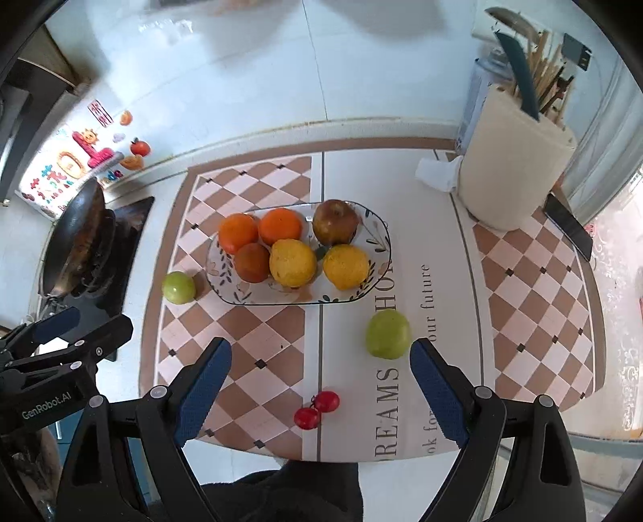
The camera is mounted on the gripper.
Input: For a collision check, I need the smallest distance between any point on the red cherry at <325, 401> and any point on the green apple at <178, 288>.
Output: 9.3 inches
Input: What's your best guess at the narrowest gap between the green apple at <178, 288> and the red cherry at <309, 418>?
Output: 9.1 inches
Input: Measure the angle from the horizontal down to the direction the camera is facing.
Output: 65 deg
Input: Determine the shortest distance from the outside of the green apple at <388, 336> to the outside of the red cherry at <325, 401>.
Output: 2.7 inches
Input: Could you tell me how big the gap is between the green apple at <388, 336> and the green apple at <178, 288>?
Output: 10.5 inches
